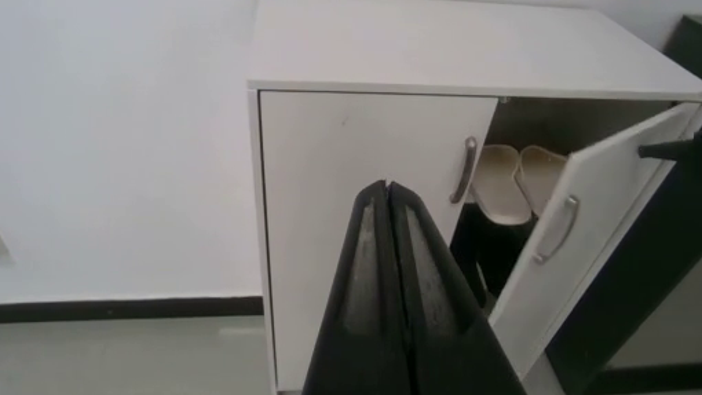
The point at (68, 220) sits 0.824 m from the camera.
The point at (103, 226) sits 0.841 m from the camera.
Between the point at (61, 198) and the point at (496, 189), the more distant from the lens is the point at (61, 198).
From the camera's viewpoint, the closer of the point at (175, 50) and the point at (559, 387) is the point at (175, 50).
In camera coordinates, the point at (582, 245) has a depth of 0.571 m.
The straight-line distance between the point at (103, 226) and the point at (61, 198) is 0.086 m.
